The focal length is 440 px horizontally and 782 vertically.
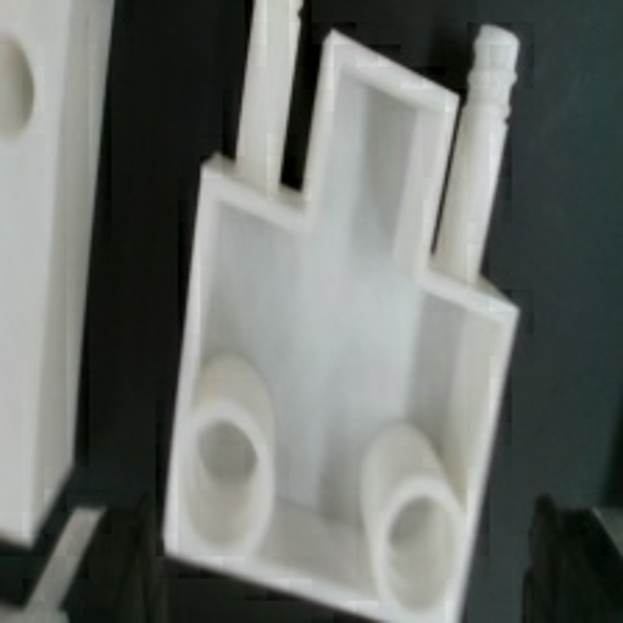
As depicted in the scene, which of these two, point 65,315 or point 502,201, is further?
point 502,201

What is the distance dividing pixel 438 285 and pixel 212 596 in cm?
11.4

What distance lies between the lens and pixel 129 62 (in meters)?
0.149

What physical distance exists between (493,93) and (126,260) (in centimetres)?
13.0

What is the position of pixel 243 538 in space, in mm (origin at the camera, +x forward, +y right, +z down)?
(146, -24, 43)

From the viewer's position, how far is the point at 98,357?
6.38 inches

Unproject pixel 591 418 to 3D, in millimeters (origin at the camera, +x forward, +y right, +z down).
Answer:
(181, 113, 26)

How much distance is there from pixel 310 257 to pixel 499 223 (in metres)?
0.072

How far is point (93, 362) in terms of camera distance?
0.532ft

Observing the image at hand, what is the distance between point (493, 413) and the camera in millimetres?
145

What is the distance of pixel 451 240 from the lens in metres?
0.150

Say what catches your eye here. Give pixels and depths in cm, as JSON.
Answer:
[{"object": "stepped panel", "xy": [335, 362], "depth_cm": 16.7}]

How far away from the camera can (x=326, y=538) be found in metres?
0.166

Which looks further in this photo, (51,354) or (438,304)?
(438,304)

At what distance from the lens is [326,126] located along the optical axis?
131 millimetres

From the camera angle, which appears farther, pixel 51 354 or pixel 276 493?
pixel 276 493

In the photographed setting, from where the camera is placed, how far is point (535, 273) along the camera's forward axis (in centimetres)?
17.1

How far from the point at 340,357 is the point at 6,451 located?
110 millimetres
